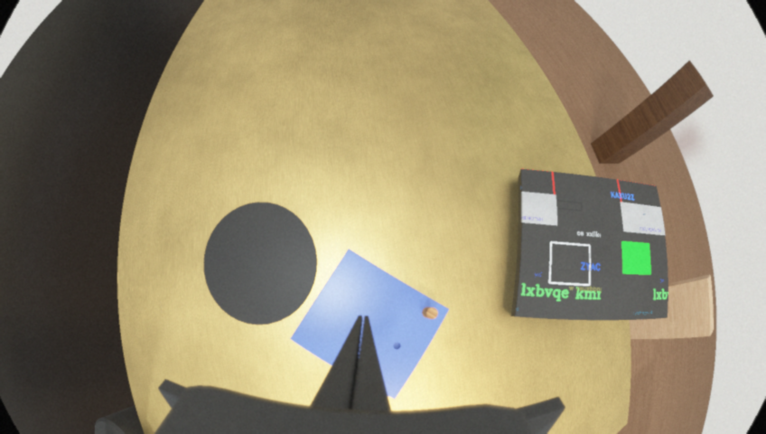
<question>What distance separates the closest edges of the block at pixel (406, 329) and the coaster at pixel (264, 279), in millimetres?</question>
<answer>8</answer>
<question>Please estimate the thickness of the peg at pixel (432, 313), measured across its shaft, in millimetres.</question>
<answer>7</answer>
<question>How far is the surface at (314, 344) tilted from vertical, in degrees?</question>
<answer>90</answer>
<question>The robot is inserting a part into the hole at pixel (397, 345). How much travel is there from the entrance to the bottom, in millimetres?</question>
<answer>3</answer>
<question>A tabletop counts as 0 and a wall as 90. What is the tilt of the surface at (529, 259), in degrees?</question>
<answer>24</answer>
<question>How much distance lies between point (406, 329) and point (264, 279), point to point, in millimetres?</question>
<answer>107</answer>
